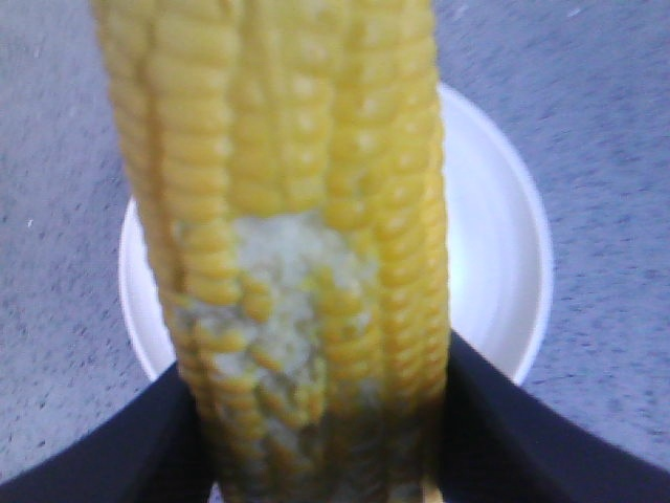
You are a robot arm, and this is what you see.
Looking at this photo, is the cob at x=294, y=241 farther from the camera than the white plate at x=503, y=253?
no

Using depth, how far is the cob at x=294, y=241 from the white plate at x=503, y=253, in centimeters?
Best guess: 19.0 cm.

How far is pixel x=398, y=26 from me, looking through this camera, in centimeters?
6.5 cm, roughly.

